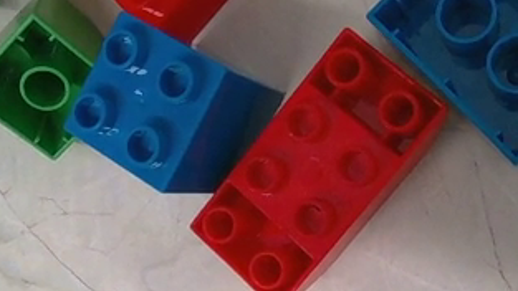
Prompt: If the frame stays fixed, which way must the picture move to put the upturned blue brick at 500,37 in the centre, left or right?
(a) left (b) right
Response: a

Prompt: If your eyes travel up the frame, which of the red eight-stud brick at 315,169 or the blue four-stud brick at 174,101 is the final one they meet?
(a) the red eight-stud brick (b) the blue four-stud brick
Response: b

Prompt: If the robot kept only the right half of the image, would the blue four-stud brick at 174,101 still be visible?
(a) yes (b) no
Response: b

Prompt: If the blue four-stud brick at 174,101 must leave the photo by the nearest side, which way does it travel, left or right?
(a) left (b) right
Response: a

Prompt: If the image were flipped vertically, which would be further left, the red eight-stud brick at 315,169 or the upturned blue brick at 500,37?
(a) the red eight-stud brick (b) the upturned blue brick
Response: a

